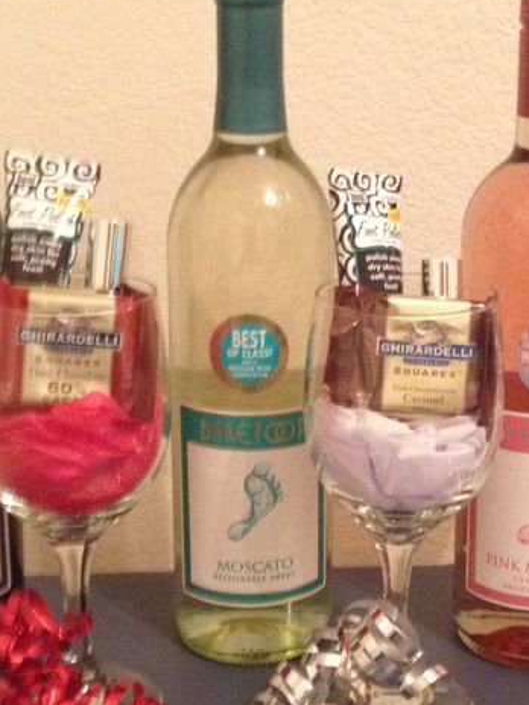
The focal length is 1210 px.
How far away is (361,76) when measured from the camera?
755mm

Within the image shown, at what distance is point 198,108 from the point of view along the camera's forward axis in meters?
0.76

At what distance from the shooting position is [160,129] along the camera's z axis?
764 millimetres

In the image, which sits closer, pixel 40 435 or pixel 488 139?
pixel 40 435

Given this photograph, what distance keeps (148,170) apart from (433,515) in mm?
329

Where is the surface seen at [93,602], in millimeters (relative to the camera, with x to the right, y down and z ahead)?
(-103, 151, 728)

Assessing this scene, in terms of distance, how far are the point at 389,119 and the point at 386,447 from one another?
30 cm

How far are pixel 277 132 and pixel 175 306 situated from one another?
112mm

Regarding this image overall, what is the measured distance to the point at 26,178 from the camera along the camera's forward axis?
22.0 inches

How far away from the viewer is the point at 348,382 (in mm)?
538

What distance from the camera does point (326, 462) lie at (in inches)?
21.7

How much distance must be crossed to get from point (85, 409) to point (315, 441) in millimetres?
105

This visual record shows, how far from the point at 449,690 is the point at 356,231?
236 mm

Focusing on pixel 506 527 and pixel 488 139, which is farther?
pixel 488 139

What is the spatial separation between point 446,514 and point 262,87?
0.22m

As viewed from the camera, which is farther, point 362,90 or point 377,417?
point 362,90

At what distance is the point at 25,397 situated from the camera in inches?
21.2

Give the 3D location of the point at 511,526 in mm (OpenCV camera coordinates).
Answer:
(125, 88, 603)

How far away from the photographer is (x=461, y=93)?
0.76 m

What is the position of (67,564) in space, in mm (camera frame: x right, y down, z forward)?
(-95, 103, 587)

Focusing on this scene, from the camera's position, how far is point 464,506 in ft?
1.88
